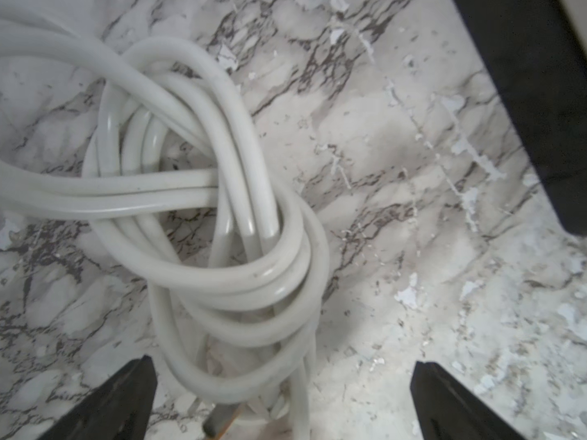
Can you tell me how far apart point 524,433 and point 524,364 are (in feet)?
0.103

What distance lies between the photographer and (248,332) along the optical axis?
0.089 meters

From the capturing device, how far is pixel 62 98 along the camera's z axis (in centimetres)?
11.7

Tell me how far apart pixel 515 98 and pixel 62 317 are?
22.0 cm

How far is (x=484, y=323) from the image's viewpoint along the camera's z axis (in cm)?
13.5

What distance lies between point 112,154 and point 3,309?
9.0 cm

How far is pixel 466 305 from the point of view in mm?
134

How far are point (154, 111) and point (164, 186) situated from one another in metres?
0.026

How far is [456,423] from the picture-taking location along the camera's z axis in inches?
2.90

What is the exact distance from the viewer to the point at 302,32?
12.5cm

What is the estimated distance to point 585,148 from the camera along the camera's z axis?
11.1 centimetres

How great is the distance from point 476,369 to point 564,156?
96 mm

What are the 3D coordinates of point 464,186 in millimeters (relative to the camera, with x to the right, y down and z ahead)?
(80, -15, 133)

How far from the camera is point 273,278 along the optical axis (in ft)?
0.281

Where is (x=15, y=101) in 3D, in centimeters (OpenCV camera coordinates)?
(-12.3, -4.9, 11.6)

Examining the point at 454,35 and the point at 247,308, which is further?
the point at 454,35

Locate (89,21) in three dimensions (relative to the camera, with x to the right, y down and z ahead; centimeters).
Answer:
(-9.0, -8.2, 11.7)

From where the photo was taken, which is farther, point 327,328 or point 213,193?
point 327,328

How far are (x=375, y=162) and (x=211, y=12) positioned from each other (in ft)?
0.319

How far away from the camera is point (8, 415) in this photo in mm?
118
